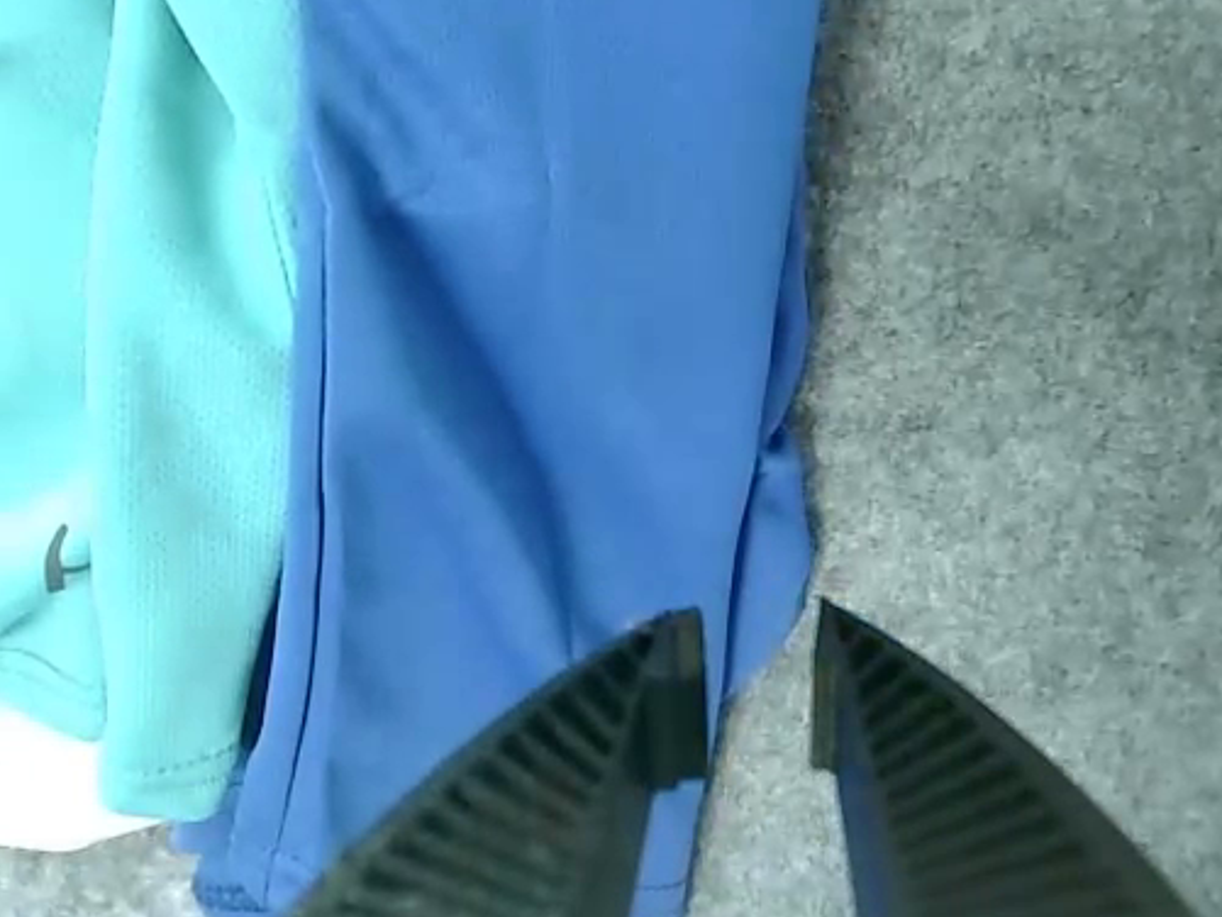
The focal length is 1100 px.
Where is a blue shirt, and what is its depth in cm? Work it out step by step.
Position in the image: (552, 320)
Edge pixels: (297, 392), (787, 409)
Apparent size = √((787 − 297)² + (409 − 392)²) = 490 px
True size ≈ 8.9 cm
Distance = focal length × true size / apparent size = 1100 × 8.9 / 490 = 20.0 cm
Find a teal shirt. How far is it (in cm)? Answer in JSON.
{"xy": [145, 32], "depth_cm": 16.1}
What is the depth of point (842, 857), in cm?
25.0
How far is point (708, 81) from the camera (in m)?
0.178
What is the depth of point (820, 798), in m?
0.248
